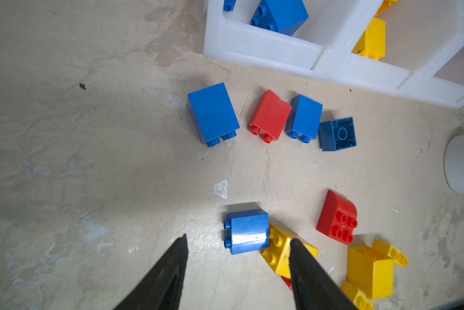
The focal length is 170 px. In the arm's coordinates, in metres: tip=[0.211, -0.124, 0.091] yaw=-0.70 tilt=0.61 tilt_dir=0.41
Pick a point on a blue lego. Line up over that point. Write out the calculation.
Blue lego: pixel (210, 108)
Going straight down, the gripper lands at: (212, 212)
Offset right in the picture: about -0.008 m
Offset up in the picture: about 0.086 m
Picture right, in the arm's axes = (cos(yaw), sin(yaw)) = (cos(-0.70), sin(-0.70)) = (0.765, -0.644)
Picture up, in the arm's axes = (-sin(yaw), cos(yaw)) = (0.644, 0.765)
Move = offset right * picture right + offset up * picture up = -0.008 * (0.765, -0.644) + 0.086 * (0.644, 0.765) = (0.049, 0.071) m
New position = tip + move = (0.211, -0.124) + (0.049, 0.071) = (0.260, -0.053) m
Distance to move = sqrt(0.049^2 + 0.071^2) = 0.086 m
Lined up already (within 0.02 m)? 0.086 >= 0.02, so no
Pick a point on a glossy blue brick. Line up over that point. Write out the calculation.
Glossy blue brick: pixel (246, 225)
Going straight down, the gripper lands at: (212, 212)
Offset right in the picture: about 0.030 m
Offset up in the picture: about -0.010 m
Picture right, in the arm's axes = (cos(yaw), sin(yaw)) = (cos(-0.70), sin(-0.70)) = (0.765, -0.644)
Picture up, in the arm's axes = (-sin(yaw), cos(yaw)) = (0.644, 0.765)
Move = offset right * picture right + offset up * picture up = 0.030 * (0.765, -0.644) + (-0.010) * (0.644, 0.765) = (0.017, -0.027) m
New position = tip + move = (0.211, -0.124) + (0.017, -0.027) = (0.228, -0.151) m
Distance to move = sqrt(0.017^2 + (-0.027)^2) = 0.032 m
Lined up already (within 0.02 m)? 0.032 >= 0.02, so no
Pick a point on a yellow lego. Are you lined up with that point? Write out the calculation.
Yellow lego: pixel (370, 266)
Going straight down, the gripper lands at: (212, 212)
Offset right in the picture: about 0.171 m
Offset up in the picture: about -0.063 m
Picture right, in the arm's axes = (cos(yaw), sin(yaw)) = (cos(-0.70), sin(-0.70)) = (0.765, -0.644)
Picture up, in the arm's axes = (-sin(yaw), cos(yaw)) = (0.644, 0.765)
Move = offset right * picture right + offset up * picture up = 0.171 * (0.765, -0.644) + (-0.063) * (0.644, 0.765) = (0.090, -0.158) m
New position = tip + move = (0.211, -0.124) + (0.090, -0.158) = (0.301, -0.282) m
Distance to move = sqrt(0.090^2 + (-0.158)^2) = 0.182 m
Lined up (within 0.02 m)? 0.182 >= 0.02, so no
